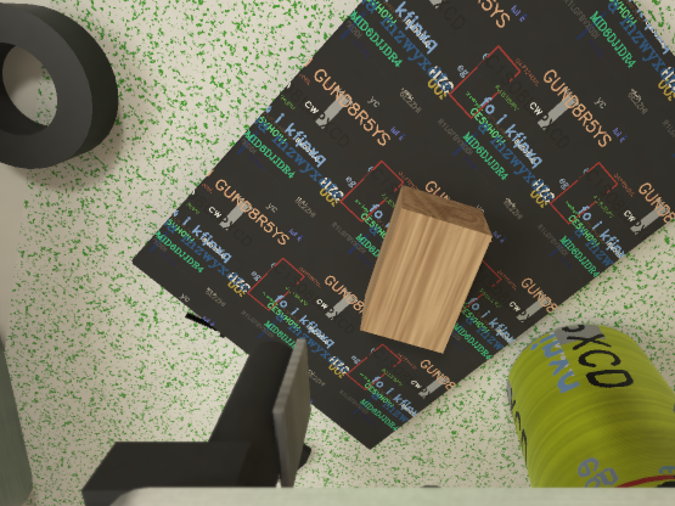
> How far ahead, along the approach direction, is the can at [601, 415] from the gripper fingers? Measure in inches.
2.2 in or so.
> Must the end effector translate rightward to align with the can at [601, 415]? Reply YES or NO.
YES
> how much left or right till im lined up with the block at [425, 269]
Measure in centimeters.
That's 1.1 cm left.
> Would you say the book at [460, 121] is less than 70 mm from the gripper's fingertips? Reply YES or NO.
NO
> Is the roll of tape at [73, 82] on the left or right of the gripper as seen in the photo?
Left, as far as I can tell.
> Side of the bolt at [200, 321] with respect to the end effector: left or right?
Hmm, left.
